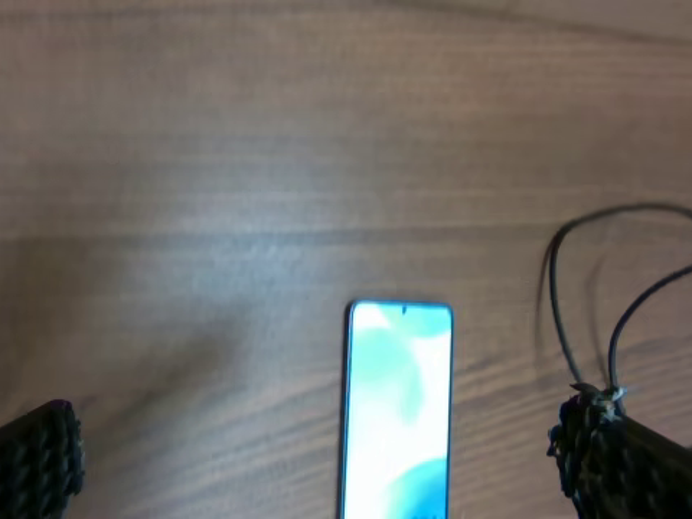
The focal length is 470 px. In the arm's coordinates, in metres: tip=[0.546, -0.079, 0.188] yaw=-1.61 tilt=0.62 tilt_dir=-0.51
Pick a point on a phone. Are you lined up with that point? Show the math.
Phone: at (398, 343)
Where the gripper would land, going straight down: (202, 342)
Offset right in the picture ≈ 0.124 m
Offset up in the picture ≈ -0.001 m
Picture right, in the arm's axes = (cos(yaw), sin(yaw)) = (cos(-1.61), sin(-1.61)) = (-0.039, -0.999)
Picture up, in the arm's axes = (-sin(yaw), cos(yaw)) = (0.999, -0.039)
Move = offset right · picture right + offset up · picture up = 0.124 · (-0.039, -0.999) + (-0.001) · (0.999, -0.039) = (-0.006, -0.124) m
Target = tip + move = (0.546, -0.079) + (-0.006, -0.124) = (0.540, -0.203) m
Distance to move = √((-0.006)² + (-0.124)²) = 0.124 m
Lined up (within 0.02 m)? 0.124 ≥ 0.02, so no
